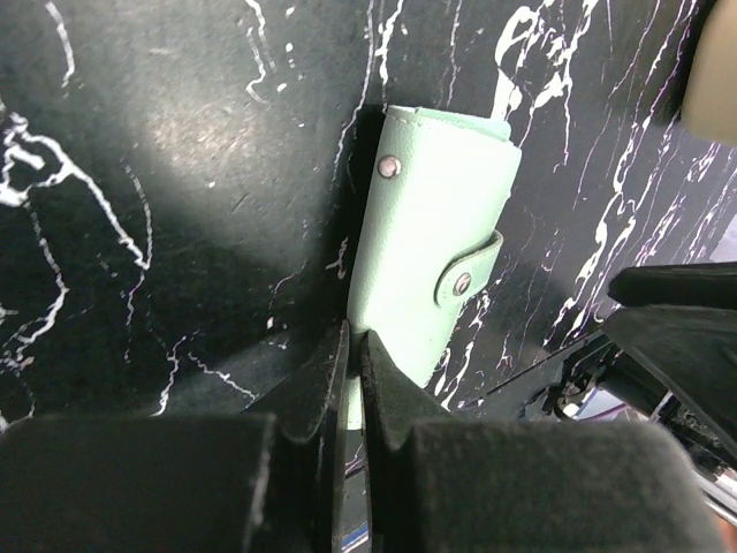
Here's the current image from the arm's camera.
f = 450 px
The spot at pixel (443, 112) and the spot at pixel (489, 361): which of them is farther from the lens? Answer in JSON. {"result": "spot at pixel (489, 361)"}
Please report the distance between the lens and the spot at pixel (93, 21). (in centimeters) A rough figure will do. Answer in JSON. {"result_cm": 8}
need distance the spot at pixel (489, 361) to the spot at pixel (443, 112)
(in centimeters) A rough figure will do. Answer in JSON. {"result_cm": 18}
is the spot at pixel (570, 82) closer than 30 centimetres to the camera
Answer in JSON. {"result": true}
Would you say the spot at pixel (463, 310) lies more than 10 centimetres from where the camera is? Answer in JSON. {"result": true}
